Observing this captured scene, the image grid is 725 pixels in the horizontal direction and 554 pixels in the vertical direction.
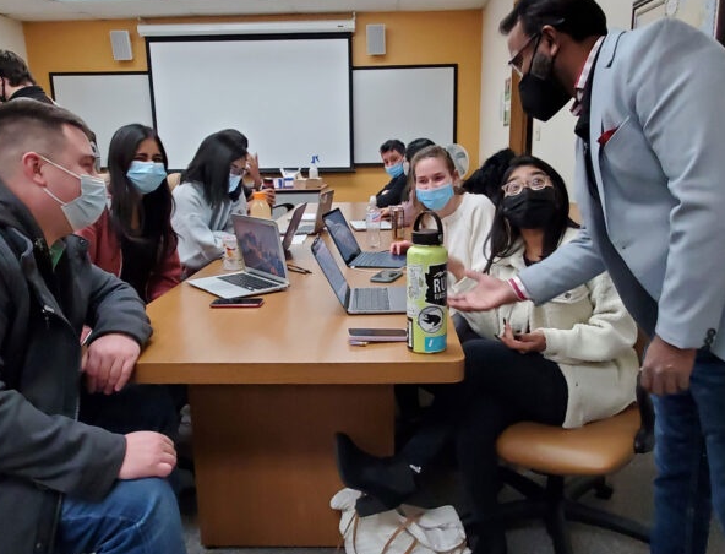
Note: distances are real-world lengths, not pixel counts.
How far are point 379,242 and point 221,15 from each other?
525 cm

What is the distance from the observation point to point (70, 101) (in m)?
7.64

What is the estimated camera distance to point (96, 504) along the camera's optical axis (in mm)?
1077

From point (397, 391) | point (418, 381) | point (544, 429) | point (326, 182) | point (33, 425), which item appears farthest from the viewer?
point (326, 182)

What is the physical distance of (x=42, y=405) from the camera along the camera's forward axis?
1114 mm

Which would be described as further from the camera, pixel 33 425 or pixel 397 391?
pixel 397 391

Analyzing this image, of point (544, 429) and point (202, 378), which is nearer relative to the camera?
point (202, 378)

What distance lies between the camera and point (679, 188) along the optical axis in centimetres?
97

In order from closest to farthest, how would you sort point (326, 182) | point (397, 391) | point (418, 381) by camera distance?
point (418, 381) → point (397, 391) → point (326, 182)

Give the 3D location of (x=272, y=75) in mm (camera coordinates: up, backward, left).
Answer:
(2237, -7518, 1018)

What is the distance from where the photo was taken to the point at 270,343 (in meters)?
1.43

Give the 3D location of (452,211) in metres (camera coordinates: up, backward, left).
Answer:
(0.26, -2.75, -0.37)

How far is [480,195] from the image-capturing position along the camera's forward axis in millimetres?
2711

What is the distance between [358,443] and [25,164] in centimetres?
103

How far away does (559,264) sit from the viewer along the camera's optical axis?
4.60ft

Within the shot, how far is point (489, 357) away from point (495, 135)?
5.35m

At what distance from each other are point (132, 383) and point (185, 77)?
681cm

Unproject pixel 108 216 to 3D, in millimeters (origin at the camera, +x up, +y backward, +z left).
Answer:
(201, -2242, 873)

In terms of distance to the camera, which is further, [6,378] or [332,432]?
[332,432]

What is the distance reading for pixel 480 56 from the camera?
24.6 ft

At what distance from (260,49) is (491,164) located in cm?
491

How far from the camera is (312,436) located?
1712 mm

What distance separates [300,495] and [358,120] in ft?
21.0
